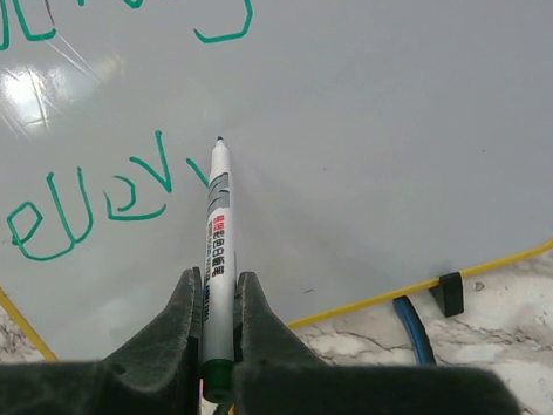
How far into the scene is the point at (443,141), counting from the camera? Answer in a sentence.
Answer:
The point at (443,141) has a depth from the camera of 252 mm.
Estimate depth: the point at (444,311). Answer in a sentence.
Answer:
The camera is separated from the point at (444,311) by 308 mm.
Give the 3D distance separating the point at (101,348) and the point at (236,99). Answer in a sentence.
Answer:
As the crow flies, the point at (101,348) to the point at (236,99) is 181 mm.
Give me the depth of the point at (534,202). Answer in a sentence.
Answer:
Relative to the camera, the point at (534,202) sits at a depth of 286 mm.
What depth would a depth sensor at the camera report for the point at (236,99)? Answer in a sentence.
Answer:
The estimated depth of the point at (236,99) from the camera is 220 mm.
